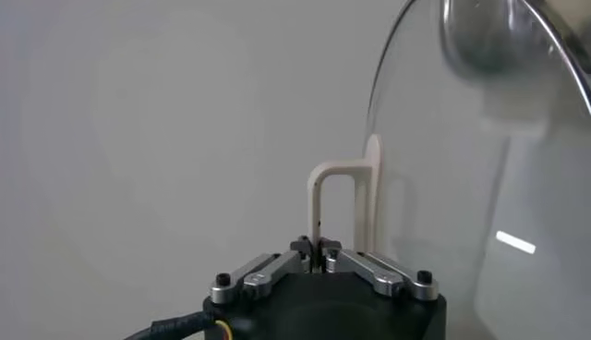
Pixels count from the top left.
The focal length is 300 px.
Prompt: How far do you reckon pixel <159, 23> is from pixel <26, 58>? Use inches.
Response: ~10.5 inches

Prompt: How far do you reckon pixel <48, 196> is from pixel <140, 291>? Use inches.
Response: ~10.9 inches

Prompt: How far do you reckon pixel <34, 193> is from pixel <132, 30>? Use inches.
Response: ~15.7 inches

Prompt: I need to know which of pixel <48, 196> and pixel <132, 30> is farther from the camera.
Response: pixel <48, 196>

